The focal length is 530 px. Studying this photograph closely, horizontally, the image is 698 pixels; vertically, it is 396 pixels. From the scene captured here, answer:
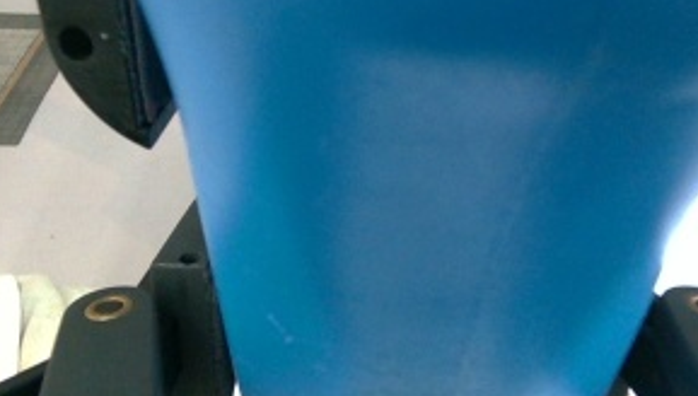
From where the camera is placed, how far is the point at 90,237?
1.029 metres

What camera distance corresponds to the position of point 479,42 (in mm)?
39

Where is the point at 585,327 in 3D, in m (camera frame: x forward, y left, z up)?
(0.062, -0.027, -0.015)

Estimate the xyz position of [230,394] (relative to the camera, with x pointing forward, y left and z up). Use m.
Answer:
(0.081, 0.018, -0.030)

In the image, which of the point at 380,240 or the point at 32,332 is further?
the point at 32,332

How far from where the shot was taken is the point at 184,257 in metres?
0.084

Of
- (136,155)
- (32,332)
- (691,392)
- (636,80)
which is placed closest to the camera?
(636,80)

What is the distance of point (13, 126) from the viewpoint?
3.960ft

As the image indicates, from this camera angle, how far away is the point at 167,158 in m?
1.183

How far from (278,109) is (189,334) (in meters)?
0.048

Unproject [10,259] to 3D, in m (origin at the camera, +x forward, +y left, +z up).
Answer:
(0.983, 0.650, -0.118)

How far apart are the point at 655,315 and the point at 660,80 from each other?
1.83 inches

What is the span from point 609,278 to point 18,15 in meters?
1.865

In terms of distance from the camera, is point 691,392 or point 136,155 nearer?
point 691,392

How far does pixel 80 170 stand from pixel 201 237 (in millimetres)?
1205

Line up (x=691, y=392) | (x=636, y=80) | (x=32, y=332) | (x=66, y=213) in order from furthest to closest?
(x=66, y=213) > (x=32, y=332) > (x=691, y=392) > (x=636, y=80)

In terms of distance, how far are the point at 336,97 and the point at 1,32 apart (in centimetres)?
179.8

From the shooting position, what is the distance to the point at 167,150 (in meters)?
1.199

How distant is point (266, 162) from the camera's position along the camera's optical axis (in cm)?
4.9

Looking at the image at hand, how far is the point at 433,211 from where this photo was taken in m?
0.049

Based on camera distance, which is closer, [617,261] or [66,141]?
[617,261]

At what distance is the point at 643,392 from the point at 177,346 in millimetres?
68

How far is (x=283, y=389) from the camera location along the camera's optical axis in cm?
7.1
